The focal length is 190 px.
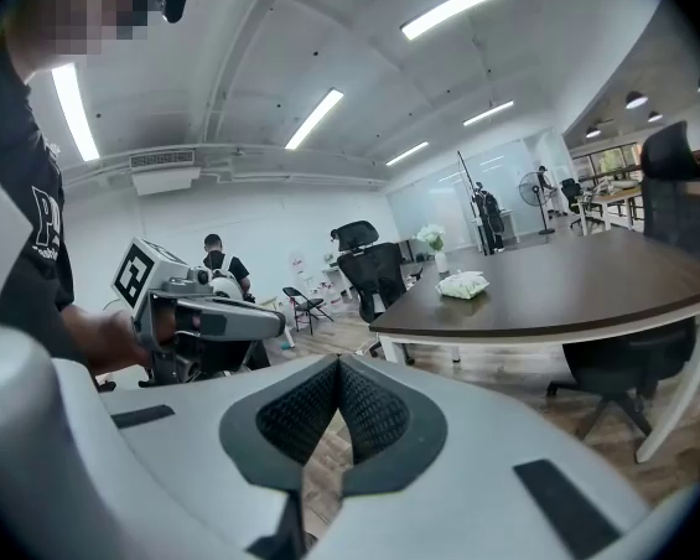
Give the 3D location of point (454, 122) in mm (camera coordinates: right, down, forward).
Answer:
(2857, -4151, 3638)

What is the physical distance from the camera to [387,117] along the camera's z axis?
3.328m

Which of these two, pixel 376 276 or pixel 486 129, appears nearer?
pixel 376 276

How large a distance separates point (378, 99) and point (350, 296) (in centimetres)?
409.4

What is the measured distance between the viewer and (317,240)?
4046 millimetres

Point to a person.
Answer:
(216, 265)

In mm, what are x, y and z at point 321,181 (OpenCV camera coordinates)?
(-681, -2379, 4107)

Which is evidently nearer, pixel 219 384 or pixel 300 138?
pixel 219 384

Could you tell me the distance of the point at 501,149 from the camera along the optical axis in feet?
10.740

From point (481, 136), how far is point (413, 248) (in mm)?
3738

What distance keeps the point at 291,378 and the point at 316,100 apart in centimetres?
377.9

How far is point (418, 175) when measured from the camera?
493.7cm

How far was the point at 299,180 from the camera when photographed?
3.611 meters

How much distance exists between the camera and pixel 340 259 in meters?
1.504

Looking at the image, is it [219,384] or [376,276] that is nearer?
[219,384]

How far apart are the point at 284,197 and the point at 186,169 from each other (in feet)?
6.766

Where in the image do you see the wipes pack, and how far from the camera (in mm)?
(463, 285), 611 mm

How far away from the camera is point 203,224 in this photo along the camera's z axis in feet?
8.484

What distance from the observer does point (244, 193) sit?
308.8 centimetres
